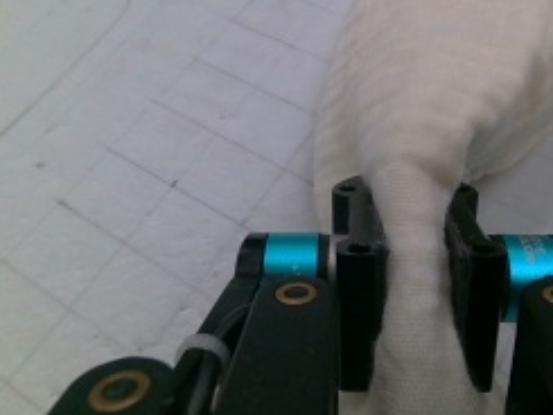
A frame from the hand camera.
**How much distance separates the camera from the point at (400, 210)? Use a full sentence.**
As far as I can tell, the point at (400, 210) is 8.5 cm from the camera.

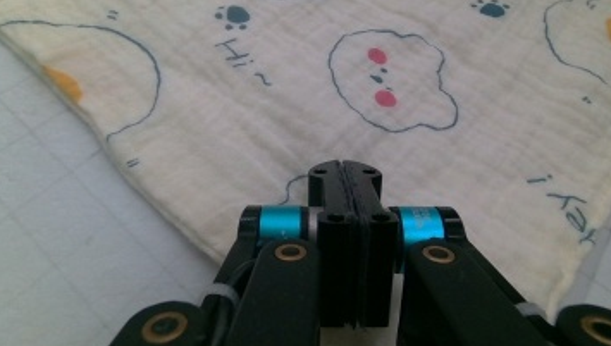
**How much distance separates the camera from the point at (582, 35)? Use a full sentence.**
As far as I can tell, the point at (582, 35) is 17.2 cm from the camera.

